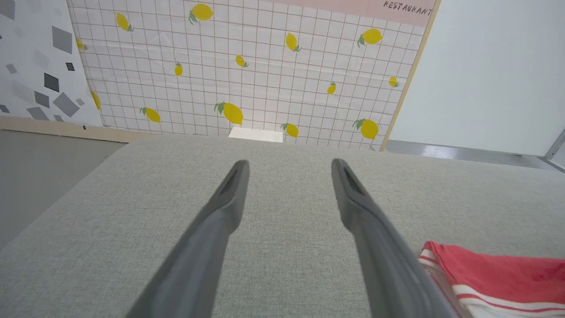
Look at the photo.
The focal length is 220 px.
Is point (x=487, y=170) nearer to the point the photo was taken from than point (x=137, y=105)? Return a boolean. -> True
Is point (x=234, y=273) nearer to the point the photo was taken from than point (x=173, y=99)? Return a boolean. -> True
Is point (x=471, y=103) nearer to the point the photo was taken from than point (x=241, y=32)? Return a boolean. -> False
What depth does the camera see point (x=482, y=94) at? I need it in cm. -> 103.3cm
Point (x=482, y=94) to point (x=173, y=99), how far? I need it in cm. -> 146.1cm
